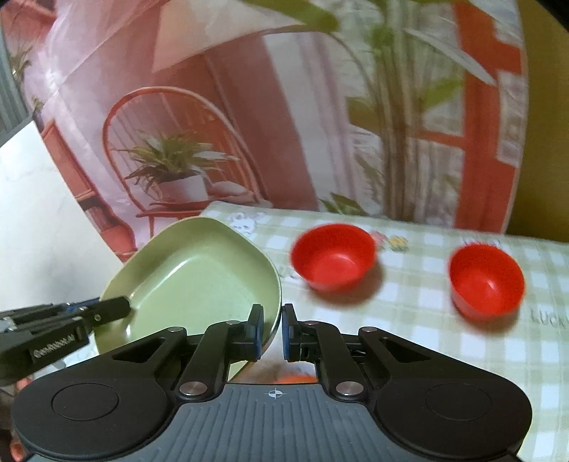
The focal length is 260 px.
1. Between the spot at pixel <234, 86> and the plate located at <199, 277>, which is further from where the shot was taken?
spot at pixel <234, 86>
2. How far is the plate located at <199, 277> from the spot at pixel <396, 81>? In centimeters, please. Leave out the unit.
36.5
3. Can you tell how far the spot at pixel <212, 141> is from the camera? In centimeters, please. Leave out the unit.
50.6
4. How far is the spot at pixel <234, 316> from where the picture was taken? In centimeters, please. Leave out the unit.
17.0
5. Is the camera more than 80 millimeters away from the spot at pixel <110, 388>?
No
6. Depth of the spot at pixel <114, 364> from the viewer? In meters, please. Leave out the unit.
0.060
